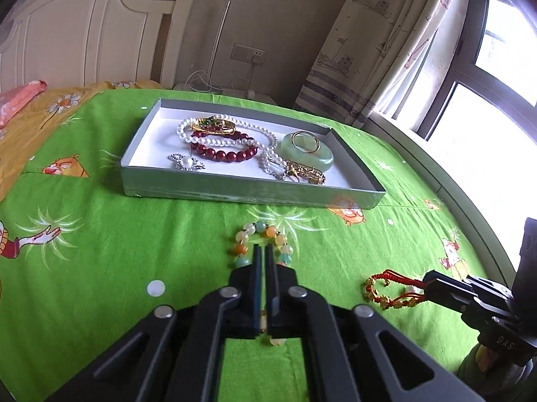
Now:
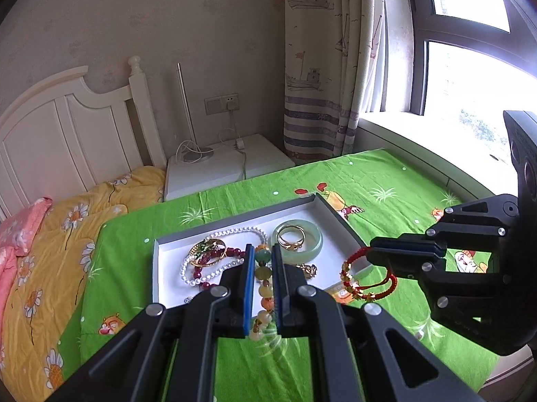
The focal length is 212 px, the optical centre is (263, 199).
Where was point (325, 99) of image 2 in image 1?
[347, 86]
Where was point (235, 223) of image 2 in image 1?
[248, 117]
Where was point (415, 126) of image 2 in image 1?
[420, 141]
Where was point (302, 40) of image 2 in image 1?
[349, 30]
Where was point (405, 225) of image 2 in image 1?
[403, 194]
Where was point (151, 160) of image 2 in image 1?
[160, 77]
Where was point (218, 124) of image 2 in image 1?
[237, 70]
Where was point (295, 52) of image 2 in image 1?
[338, 36]
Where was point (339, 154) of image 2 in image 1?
hidden
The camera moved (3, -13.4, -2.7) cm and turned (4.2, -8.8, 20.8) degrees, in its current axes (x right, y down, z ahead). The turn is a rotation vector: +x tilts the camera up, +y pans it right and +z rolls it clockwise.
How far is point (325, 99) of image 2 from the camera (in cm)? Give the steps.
Same point in image 1: (347, 86)
Lens distortion: too large to triangulate
Estimated depth: about 77.8 cm
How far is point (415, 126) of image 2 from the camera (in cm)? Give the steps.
Same point in image 1: (420, 141)
Lens distortion: too large to triangulate
Estimated depth: about 58.5 cm
